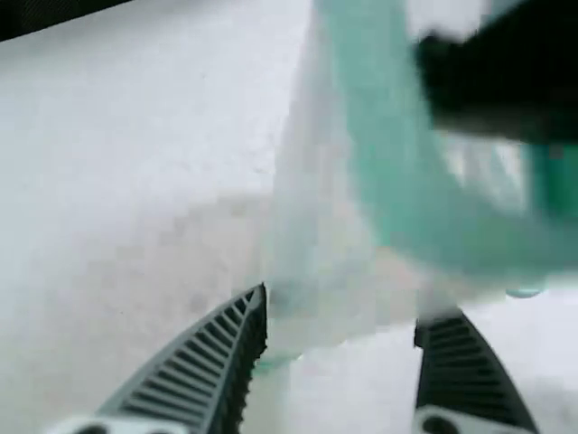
### Report the depth value at pixel [9, 150]. I need it in inches. Answer in JSON.
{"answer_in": 13.6}

### How far is it from pixel [256, 51] over to pixel [114, 404]? I need it in inches. Answer in JSON.
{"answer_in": 13.8}

### What's the depth of pixel [256, 51] in this frame? I need it in inches. Answer in JSON.
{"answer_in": 14.8}

### what is distance of pixel [284, 152] to the camera
I need it in inches. Answer in JSON.
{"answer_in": 12.1}

### Out of pixel [109, 305] and pixel [114, 404], which one is the farther away? Answer in JSON.
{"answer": "pixel [109, 305]"}

